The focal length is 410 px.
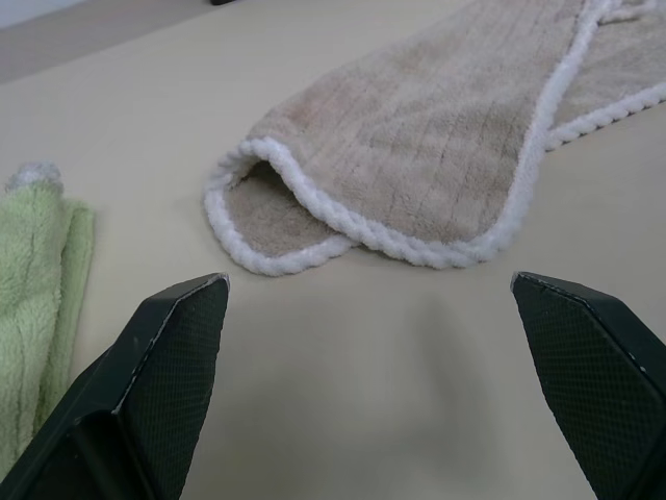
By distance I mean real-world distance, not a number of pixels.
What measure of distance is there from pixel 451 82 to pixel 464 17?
0.305 ft

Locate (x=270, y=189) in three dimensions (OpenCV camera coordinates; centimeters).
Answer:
(-3.0, -3.0, 19.4)

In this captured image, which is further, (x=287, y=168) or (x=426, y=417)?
(x=287, y=168)

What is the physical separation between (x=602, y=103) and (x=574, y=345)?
6.88 inches

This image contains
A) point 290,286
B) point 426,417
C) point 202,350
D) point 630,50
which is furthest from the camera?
point 630,50

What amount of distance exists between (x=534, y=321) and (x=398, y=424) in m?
0.053

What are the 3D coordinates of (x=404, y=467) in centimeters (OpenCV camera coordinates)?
(2.0, 6.0, 11.3)

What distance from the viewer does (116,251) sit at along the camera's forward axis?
7.59 inches

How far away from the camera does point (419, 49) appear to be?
261mm

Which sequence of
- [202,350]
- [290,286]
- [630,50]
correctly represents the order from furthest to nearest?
[630,50] → [290,286] → [202,350]

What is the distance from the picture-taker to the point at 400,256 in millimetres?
159

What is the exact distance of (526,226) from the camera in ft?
0.521

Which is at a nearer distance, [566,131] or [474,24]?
[566,131]

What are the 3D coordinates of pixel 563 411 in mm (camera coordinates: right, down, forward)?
(46, 32, 80)

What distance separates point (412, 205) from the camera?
173 millimetres

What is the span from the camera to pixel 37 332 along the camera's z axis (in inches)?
5.40

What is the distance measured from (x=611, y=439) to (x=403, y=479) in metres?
0.061

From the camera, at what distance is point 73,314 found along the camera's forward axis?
161 millimetres

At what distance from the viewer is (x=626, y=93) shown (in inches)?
7.91

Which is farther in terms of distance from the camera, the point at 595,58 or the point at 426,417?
the point at 595,58

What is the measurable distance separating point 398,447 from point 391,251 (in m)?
0.071

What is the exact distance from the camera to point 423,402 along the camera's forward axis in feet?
0.407

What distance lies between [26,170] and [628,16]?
0.335 metres
